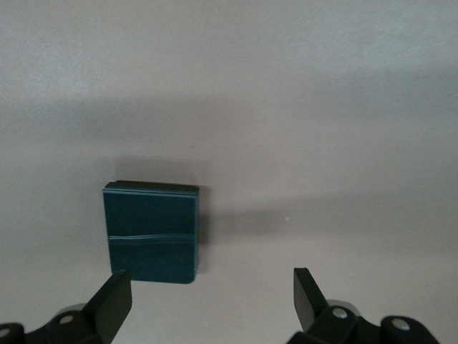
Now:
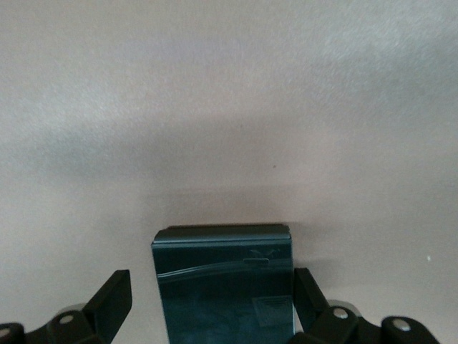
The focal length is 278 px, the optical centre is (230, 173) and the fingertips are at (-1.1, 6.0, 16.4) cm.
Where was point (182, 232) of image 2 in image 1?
[126, 184]
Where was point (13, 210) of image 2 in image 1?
out of view
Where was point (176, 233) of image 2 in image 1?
[121, 184]
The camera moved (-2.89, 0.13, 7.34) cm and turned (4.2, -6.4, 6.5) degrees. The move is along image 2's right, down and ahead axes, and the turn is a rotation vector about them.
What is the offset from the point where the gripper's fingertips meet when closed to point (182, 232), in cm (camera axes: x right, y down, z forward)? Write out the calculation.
Same point in image 1: (126, 184)
Lens distortion: small
Corrected for the turn = (126, 184) rotated by (-4.2, 6.4, -6.5) degrees = (162, 213)
Shift in x = 162 − 182 = -20 px
Pixels from centre = 162 − 230 = -68 px
Depth = (focal length × move right − pixels from centre × move ahead) ÷ shift = (278 × (-2.89) − (-68) × 7.34) ÷ (-20) = (-803.42 − (-499.12)) ÷ (-20) = -304.3 ÷ (-20) = 15.2 cm
Right of the camera = (x − centre x) × depth ÷ focal length = (182 − 230) × 15.2 ÷ 278 = -2.6 cm
Down from the camera = (y − centre y) × depth ÷ focal length = (232 − 173) × 15.2 ÷ 278 = 3.2 cm
Offset = (right, down, depth) − fingertips = (-2.6, 3.2, 15.2) − (-1.1, 6.0, 16.4) = (-1.5, -2.8, -1.2) cm
Between the fingers? no
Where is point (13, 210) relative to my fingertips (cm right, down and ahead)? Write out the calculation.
Same point in image 1: out of view, so can't triangulate
Depth by eye ≈ 16.2 cm
Right of the camera ≈ -12.8 cm
Down from the camera ≈ 2.2 cm
Offset = (right, down, depth) − fingertips = (-12.8, 2.2, 16.2) − (-1.1, 6.0, 16.4) = (-11.7, -3.8, -0.2) cm
Between the fingers? no
